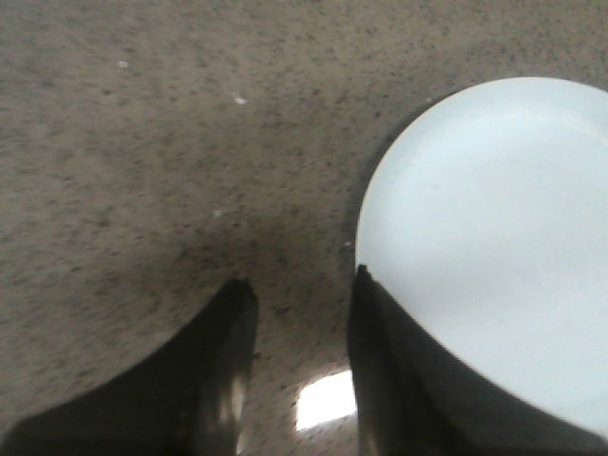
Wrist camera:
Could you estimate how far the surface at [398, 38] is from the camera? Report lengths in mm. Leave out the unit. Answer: 243
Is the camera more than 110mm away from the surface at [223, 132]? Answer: yes
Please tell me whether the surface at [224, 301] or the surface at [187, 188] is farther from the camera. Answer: surface at [187, 188]
